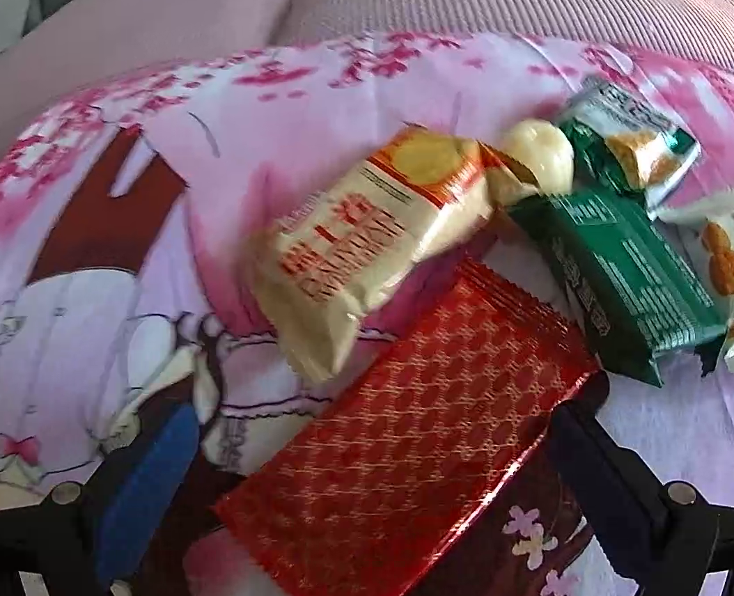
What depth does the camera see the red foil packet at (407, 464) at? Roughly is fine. 115 millimeters
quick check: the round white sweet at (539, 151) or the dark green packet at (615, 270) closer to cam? the dark green packet
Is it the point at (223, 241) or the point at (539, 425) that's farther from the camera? the point at (223, 241)
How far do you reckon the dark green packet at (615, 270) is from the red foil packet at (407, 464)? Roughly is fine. 84 millimeters
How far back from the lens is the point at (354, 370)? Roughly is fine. 140 millimeters
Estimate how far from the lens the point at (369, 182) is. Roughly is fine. 133 millimeters
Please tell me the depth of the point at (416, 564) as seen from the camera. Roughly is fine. 101 millimeters
